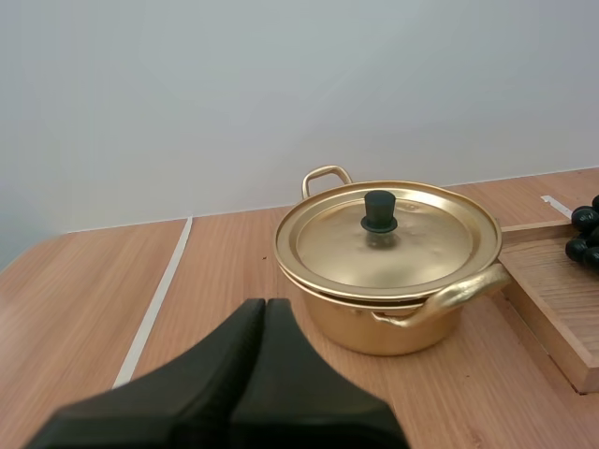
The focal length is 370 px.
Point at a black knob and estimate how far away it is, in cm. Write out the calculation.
Location: (379, 220)
Edge pixels: (379, 190), (379, 233)
Apparent size = 233 - 190 = 43 px
True size ≈ 3.3 cm
Depth = focal length · true size / apparent size = 370 · 3.3 / 43 = 28.4 cm
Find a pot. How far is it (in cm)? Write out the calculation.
Location: (386, 257)
Edge pixels: (275, 243), (498, 289)
Apparent size = √((498 - 275)² + (289 - 243)²) = 228 px
True size ≈ 15.8 cm
Depth = focal length · true size / apparent size = 370 · 15.8 / 228 = 25.6 cm
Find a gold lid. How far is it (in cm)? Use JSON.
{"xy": [445, 238], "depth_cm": 27.0}
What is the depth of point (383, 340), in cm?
25.2
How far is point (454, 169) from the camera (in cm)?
48.7
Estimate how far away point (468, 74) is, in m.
0.43
